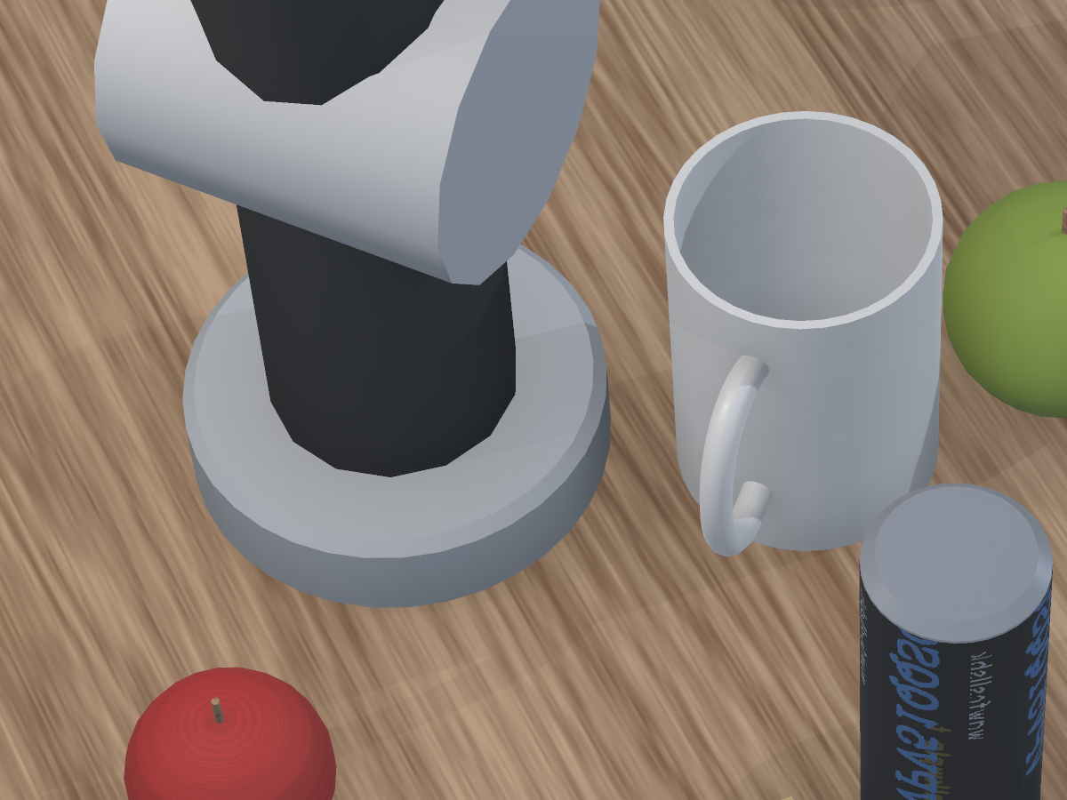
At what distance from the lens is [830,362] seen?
1.372m

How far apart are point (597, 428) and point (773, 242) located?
3.16 inches

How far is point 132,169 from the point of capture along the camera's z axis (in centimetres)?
155.7

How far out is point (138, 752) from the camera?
136.3 cm

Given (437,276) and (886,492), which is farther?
(886,492)

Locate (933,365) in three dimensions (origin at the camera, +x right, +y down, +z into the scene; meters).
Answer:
(0.121, -0.010, 1.415)

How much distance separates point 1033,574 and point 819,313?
222 millimetres

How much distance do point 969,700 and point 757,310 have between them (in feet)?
0.719

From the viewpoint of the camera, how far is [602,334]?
1.504 metres

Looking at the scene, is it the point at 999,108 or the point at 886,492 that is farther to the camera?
the point at 999,108

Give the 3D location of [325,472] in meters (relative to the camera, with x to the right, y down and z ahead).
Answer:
(-0.064, 0.022, 1.435)

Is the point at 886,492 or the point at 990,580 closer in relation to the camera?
the point at 990,580

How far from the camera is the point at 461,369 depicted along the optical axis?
4.607ft

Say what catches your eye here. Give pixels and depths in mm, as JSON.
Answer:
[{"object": "can", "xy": [953, 647], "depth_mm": 1273}]

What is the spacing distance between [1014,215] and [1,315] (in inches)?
13.15

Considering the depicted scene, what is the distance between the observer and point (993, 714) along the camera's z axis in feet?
4.277

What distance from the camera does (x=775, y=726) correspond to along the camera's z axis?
1.412 metres

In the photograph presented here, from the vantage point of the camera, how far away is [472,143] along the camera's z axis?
1288mm
